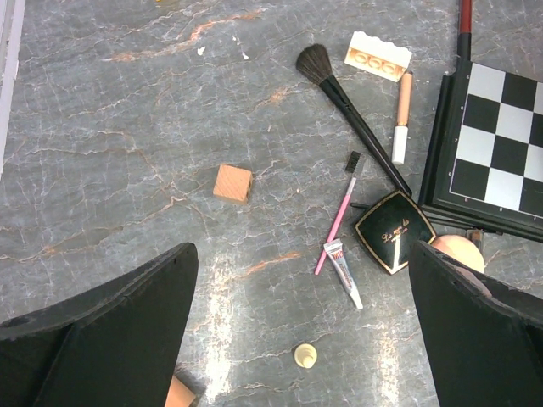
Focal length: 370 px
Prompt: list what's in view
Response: checkered board, makeup brush, pink-handled brush, small tube, black case, wooden block, cream brick, beige knob, gripper fingers

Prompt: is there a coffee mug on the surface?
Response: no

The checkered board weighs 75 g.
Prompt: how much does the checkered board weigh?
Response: 75 g

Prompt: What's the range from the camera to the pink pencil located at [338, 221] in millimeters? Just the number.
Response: 369

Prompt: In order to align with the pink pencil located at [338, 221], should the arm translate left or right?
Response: right

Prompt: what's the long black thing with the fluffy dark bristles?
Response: a makeup brush

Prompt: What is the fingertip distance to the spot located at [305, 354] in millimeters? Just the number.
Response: 226

